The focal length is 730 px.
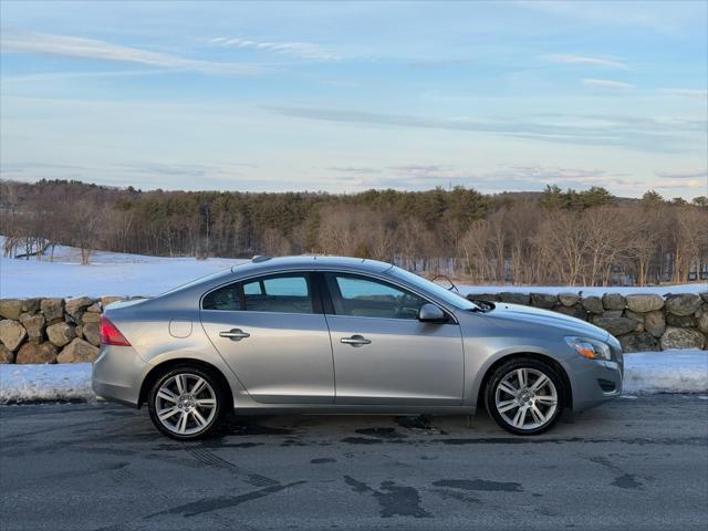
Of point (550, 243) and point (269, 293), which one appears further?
point (550, 243)

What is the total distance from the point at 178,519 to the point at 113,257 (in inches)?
2848

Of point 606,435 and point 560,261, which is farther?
point 560,261

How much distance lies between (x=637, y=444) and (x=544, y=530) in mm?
2144

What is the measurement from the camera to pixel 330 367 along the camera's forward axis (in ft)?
20.0

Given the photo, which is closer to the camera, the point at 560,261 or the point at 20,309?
the point at 20,309

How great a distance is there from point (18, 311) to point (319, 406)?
18.6 feet

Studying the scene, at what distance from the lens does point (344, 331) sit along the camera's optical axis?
6121mm

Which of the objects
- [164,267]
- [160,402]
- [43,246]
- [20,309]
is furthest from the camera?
[43,246]

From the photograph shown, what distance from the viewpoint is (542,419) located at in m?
6.21

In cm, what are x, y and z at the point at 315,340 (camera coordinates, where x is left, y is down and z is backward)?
(32, 63, -610)

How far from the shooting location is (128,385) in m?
6.14

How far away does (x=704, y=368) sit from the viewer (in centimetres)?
827

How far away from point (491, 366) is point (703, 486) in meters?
1.83

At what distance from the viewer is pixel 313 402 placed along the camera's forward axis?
6.12 m

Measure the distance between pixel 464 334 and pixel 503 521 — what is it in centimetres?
201

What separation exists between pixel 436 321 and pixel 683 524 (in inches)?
96.9

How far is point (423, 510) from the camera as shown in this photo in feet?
15.0

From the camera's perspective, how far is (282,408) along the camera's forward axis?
6.17 metres

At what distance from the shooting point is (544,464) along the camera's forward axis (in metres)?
5.49

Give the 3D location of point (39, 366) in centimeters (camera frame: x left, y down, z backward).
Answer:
(390, 125, -898)

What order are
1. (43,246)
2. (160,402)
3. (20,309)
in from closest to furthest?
(160,402) → (20,309) → (43,246)

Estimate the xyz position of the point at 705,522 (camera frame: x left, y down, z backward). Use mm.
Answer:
(-2119, 1551, -4375)
